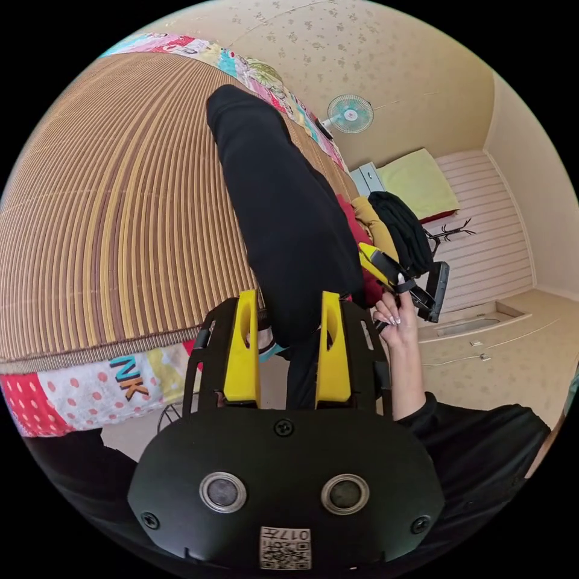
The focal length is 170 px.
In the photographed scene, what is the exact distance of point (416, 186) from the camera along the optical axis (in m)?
1.575

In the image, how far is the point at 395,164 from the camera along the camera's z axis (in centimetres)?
163.9

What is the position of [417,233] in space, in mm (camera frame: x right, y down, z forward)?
(397, -193, 432)

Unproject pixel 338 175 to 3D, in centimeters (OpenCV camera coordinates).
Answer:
(28.4, -71.7, 85.4)

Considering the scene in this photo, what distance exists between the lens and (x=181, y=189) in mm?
151

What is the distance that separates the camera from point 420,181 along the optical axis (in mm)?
1530

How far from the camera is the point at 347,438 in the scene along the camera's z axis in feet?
0.137

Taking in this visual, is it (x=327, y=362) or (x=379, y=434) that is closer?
(x=379, y=434)

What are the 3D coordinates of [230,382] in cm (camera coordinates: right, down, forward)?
(-2.6, 3.8, 6.5)

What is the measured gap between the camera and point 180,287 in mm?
142

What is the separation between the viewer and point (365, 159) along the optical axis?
1.668m

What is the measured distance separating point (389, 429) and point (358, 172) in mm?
2562

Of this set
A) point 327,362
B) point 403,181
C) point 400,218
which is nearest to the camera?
point 327,362

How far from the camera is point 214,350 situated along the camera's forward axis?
0.253ft

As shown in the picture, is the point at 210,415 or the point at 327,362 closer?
the point at 210,415

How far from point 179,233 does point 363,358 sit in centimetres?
19.2

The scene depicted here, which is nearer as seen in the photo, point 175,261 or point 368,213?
point 175,261

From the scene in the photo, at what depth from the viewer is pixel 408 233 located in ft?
1.454

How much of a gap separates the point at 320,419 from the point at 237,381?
0.124ft

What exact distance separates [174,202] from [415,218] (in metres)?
0.622

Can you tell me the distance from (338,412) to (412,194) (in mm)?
2590

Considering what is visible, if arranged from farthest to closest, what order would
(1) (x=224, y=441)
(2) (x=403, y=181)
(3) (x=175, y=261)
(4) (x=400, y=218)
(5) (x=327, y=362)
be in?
(2) (x=403, y=181)
(4) (x=400, y=218)
(3) (x=175, y=261)
(5) (x=327, y=362)
(1) (x=224, y=441)

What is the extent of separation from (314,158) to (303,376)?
0.840 m
